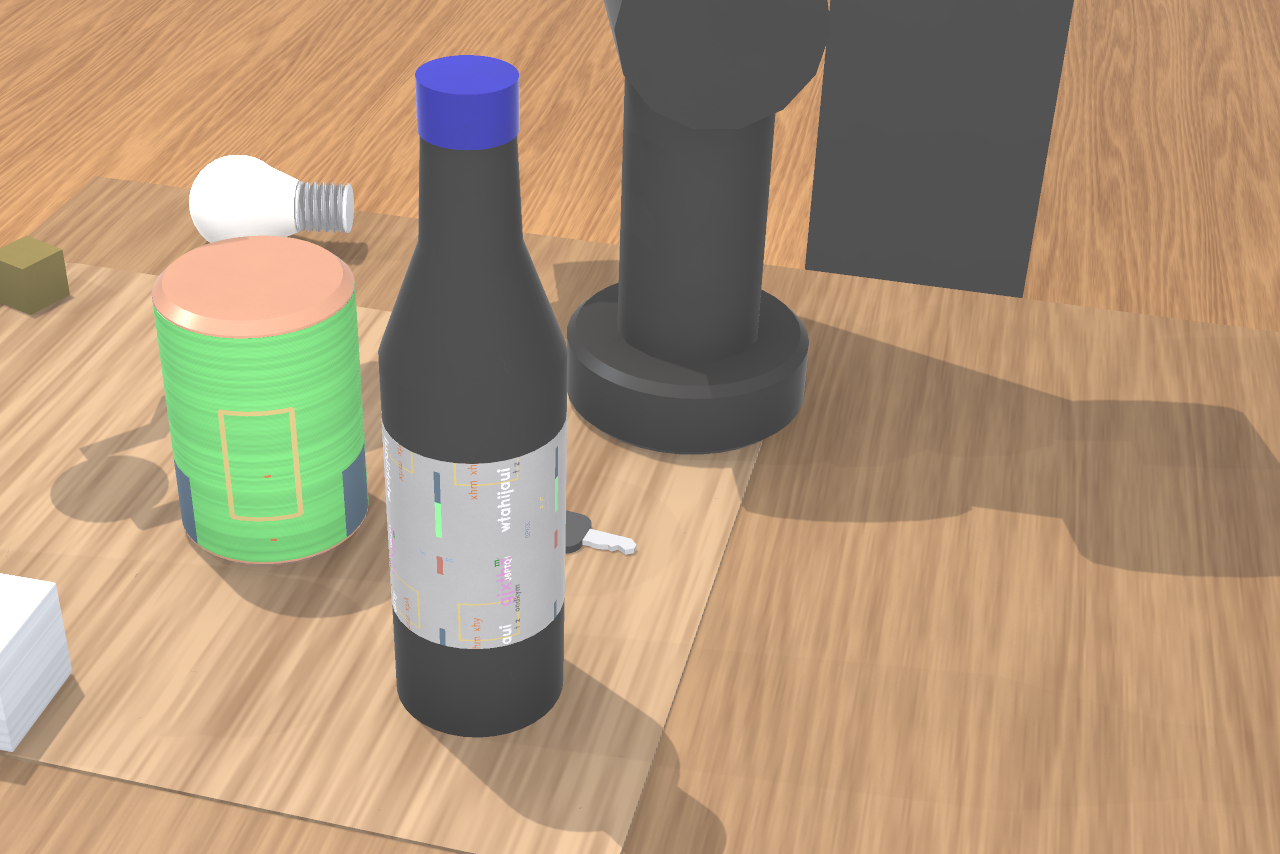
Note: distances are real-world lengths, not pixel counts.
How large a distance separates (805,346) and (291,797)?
1.028 ft

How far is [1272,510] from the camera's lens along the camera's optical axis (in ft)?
2.449

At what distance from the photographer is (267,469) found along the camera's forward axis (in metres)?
0.661

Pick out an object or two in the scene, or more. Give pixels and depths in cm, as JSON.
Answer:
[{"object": "bulb", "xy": [264, 201], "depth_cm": 88.1}, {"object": "can", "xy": [263, 397], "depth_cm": 64.4}]

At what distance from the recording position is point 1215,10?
139.39 inches

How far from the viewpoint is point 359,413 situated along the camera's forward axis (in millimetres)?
686

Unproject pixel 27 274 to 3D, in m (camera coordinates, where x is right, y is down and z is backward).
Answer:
(-0.289, -0.072, -0.836)

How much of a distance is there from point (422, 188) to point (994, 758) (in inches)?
11.00

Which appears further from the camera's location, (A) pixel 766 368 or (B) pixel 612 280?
(B) pixel 612 280

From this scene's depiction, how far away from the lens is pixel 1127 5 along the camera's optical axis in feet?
11.640

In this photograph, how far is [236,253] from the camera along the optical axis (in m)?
0.672

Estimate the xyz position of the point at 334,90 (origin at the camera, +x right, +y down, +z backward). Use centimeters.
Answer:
(-52.7, -58.0, -305.5)

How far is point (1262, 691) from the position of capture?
2.132ft

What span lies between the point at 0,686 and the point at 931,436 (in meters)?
0.404

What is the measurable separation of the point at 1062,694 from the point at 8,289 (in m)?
0.523

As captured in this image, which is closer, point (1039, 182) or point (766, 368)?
point (766, 368)

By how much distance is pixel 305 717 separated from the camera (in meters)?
0.620
